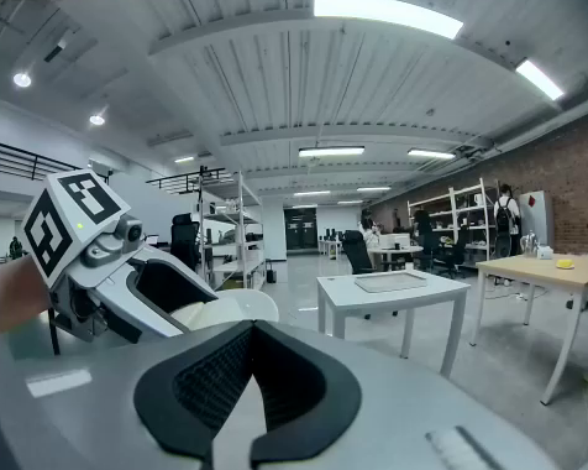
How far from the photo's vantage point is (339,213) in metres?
5.667

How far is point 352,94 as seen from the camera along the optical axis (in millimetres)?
2118

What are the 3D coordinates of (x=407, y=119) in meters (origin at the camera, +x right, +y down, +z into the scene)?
(1.912, -1.856, 2.640)

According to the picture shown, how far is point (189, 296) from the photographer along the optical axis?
19.4 cm

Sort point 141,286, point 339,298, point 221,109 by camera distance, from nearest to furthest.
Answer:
point 141,286
point 339,298
point 221,109

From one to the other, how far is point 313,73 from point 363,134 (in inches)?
55.72

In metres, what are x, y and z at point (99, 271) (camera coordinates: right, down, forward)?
(-0.159, 0.031, 0.103)

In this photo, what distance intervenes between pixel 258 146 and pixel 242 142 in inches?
25.44

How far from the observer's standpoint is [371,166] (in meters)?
4.654

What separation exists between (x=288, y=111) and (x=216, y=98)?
1.016 meters

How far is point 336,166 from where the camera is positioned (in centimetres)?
462.3

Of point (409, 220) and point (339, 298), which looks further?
point (409, 220)

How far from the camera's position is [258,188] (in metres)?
5.028

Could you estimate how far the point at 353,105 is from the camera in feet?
7.698

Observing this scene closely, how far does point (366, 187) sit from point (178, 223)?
4876mm

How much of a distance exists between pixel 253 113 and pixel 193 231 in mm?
1884

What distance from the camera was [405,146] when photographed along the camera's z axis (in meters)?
3.677

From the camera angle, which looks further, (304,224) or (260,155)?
(304,224)

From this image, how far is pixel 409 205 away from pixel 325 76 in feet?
15.310

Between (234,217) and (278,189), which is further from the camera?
(278,189)

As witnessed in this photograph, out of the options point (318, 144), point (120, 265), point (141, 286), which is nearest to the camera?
point (120, 265)

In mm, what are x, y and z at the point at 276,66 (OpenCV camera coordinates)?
(-114, -1769, 1569)

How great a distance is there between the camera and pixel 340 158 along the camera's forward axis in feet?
14.161
